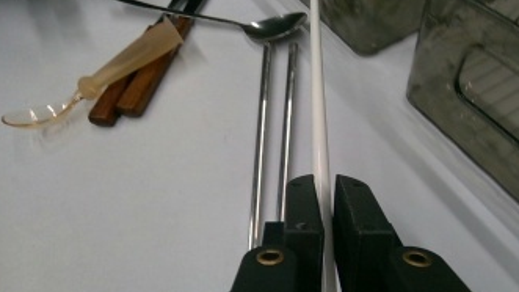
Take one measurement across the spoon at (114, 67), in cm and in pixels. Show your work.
Real size ≈ 12.1 cm
Endpoints: (16, 126), (176, 31)
Size in pixels = √((176 - 16)² + (126 - 31)²) = 186 px
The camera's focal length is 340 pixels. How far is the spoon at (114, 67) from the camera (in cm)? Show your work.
Distance from the camera = focal length × real size / size in pixels = 340 × 12.1 / 186 = 22.1 cm
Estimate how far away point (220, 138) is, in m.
0.21
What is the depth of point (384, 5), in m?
0.21
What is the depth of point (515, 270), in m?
0.15
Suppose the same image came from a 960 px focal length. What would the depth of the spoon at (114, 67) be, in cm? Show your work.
Distance from the camera = focal length × real size / size in pixels = 960 × 12.1 / 186 = 62.5 cm
